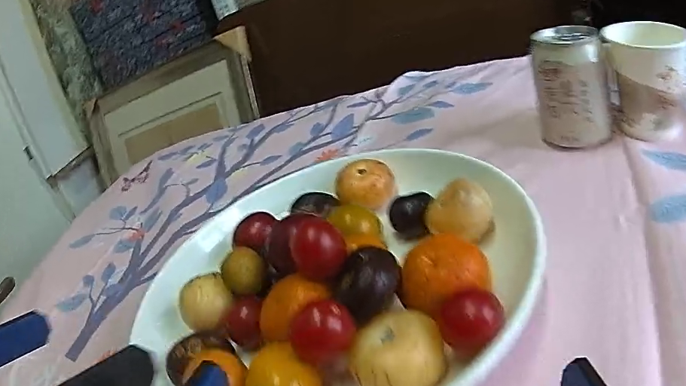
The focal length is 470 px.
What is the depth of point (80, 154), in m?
1.30
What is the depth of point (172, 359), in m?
0.24
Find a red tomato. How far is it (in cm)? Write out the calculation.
Pixel: (471, 316)
Edges: (445, 342), (493, 295)
Size in the image = √((493 − 445)² + (342 − 295)²) = 67 px
Real size ≈ 2.8 cm
Distance = focal length × real size / size in the image = 470 × 2.8 / 67 = 19.6 cm
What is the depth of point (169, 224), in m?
0.44
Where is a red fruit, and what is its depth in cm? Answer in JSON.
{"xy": [253, 231], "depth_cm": 30.5}
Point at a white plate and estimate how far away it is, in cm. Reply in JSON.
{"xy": [513, 247], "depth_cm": 25.0}
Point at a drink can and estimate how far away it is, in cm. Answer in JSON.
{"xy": [567, 64], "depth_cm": 31.1}
